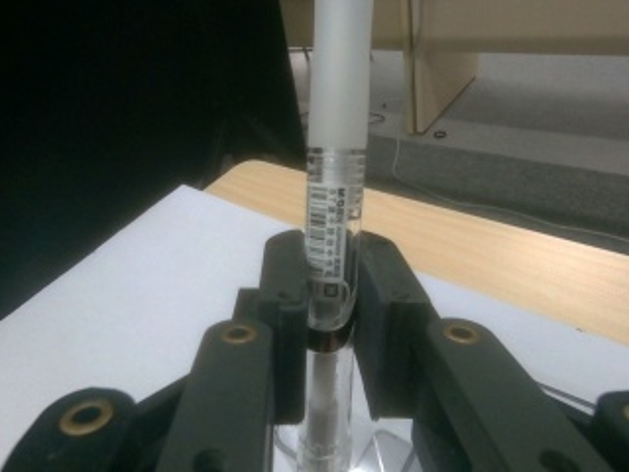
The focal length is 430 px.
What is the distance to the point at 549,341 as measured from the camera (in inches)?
10.46

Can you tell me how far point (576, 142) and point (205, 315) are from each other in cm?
159.5

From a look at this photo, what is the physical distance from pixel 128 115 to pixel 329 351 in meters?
1.106

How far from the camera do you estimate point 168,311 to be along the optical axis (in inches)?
13.32

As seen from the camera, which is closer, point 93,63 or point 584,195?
point 93,63

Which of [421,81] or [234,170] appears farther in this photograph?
[421,81]

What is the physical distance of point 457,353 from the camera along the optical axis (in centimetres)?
6.5

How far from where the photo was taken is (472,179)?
1482mm

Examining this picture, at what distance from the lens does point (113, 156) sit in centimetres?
100.6

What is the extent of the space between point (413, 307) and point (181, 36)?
4.220 ft

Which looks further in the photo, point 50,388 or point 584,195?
point 584,195

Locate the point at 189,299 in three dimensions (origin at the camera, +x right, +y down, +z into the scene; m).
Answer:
(-0.102, 0.052, 0.344)

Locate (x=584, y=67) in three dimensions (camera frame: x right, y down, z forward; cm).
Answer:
(116.8, -72.9, 191.2)

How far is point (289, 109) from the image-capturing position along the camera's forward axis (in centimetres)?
142.9

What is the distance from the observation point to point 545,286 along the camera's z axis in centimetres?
31.9

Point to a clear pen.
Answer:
[335,197]

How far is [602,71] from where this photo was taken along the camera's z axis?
1856 mm

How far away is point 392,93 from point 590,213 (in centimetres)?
106.4
